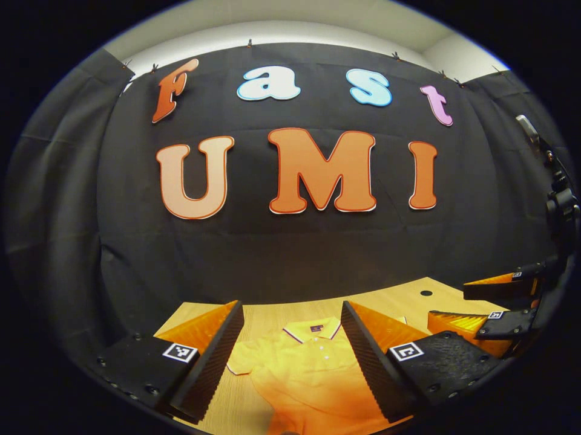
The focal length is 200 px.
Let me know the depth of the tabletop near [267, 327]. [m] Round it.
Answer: 0.52 metres
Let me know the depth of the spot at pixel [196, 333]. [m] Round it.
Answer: 0.09 metres
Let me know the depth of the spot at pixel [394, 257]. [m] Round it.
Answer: 0.70 metres
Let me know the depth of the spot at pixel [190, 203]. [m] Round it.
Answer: 0.62 metres
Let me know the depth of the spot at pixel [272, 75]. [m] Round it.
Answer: 0.59 metres
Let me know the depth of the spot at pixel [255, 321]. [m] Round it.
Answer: 0.55 metres
